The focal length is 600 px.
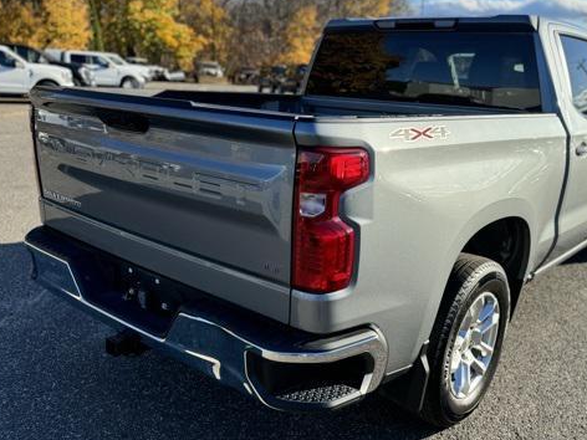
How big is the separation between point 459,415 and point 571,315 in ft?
6.71

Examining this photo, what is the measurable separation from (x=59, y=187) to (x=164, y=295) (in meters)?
0.98

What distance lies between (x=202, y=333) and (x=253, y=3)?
197ft

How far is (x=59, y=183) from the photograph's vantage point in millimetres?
3235

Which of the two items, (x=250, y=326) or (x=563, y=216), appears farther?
(x=563, y=216)

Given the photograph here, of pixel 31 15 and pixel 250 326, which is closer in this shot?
pixel 250 326

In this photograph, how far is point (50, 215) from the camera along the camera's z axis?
3.37 meters

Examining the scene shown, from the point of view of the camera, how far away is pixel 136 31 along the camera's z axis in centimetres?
4211

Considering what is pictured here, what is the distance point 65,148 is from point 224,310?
1.33 metres

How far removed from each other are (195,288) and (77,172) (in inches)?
38.9

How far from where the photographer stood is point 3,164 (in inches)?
378

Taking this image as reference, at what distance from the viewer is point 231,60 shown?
52.6 m

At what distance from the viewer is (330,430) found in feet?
9.83

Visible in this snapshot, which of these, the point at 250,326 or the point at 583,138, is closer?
the point at 250,326

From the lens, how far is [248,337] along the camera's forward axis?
221cm

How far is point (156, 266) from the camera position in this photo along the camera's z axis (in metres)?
2.70

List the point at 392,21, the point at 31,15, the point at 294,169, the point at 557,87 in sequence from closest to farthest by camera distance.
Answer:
1. the point at 294,169
2. the point at 557,87
3. the point at 392,21
4. the point at 31,15

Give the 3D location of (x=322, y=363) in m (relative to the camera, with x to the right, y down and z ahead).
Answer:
(0.11, 0.52, 2.17)

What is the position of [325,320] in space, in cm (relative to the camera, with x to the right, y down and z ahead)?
(11, 36, 214)

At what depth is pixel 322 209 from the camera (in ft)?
6.84

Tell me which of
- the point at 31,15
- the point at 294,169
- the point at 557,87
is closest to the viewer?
the point at 294,169

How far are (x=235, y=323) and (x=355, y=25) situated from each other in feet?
9.54

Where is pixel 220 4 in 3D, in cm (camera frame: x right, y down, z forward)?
(-669, -1993, 5687)
